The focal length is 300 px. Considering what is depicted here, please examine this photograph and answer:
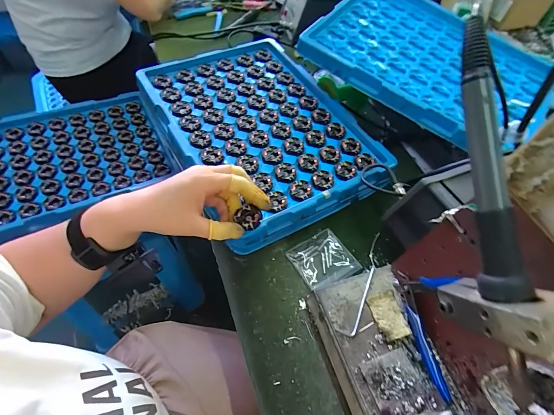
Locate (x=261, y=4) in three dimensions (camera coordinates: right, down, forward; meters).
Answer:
(-0.040, -0.506, 0.790)

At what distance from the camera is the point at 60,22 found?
2.425 feet

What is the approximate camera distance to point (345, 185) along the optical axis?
413 mm

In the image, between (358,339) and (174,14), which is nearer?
(358,339)

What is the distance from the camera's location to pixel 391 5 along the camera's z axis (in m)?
0.577

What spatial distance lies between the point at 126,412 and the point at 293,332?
0.183 meters

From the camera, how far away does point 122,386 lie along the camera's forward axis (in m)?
0.255

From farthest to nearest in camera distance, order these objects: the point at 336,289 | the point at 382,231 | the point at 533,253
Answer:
the point at 382,231 > the point at 336,289 > the point at 533,253

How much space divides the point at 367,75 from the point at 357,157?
4.62 inches

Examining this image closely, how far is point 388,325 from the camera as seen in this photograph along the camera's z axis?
12.14 inches

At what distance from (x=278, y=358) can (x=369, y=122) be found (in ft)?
1.527

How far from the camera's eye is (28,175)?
55.9cm

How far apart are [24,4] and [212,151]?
631 mm

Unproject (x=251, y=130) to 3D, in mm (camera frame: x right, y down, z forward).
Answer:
(-39, -119, 476)

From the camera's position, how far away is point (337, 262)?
407 mm

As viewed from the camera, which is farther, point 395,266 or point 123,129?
point 123,129

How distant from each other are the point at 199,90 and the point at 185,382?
0.468 metres

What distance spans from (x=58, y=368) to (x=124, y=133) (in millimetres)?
527

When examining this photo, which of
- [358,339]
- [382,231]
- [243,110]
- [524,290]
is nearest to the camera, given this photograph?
[524,290]

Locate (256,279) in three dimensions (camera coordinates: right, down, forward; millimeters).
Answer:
(-26, 94, 389)

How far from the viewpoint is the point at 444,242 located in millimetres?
291

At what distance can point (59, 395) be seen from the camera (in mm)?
212

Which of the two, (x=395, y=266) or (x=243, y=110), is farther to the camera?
(x=243, y=110)
